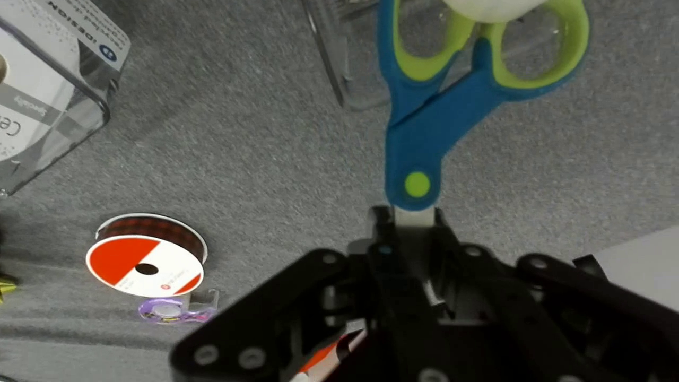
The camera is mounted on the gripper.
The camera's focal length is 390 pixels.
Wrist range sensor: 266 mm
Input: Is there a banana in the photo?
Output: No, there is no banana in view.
Input: quick q: the ribbon spool at pixel 146,265 under 30 centimeters from the cam? Return a boolean.
Output: False
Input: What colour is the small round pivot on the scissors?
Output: Lime green
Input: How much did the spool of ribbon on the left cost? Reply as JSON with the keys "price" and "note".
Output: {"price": null, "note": "The photo can't show what the ribbon cost."}
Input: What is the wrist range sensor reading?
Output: 266 mm
